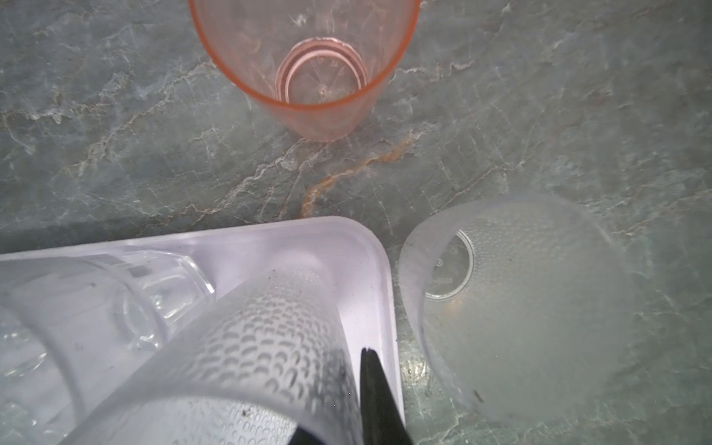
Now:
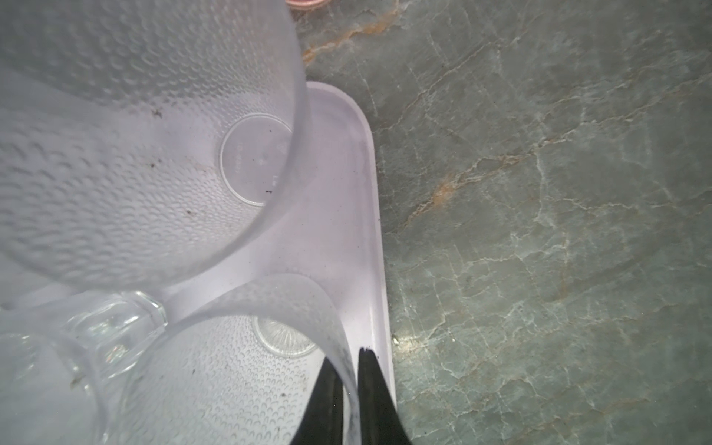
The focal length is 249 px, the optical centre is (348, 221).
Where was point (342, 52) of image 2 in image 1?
[360, 177]
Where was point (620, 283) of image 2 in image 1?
[627, 386]
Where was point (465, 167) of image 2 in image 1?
[476, 280]
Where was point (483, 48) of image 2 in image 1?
[490, 171]
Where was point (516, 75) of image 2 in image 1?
[522, 195]
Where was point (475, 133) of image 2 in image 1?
[485, 248]
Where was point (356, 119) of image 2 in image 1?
[374, 246]
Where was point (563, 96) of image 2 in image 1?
[567, 213]
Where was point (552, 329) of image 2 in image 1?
[562, 430]
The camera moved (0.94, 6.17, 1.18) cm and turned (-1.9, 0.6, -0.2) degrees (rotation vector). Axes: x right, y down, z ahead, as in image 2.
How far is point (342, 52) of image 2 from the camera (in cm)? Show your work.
Same point in image 1: (360, 177)
Lens distortion: small, but non-square pixels can throw off triangulation
Depth by eye ≈ 14.6 cm
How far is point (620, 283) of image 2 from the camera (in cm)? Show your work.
Same point in image 1: (627, 386)
Lens distortion: small, but non-square pixels can throw off triangulation
Depth by eye ≈ 16.3 cm
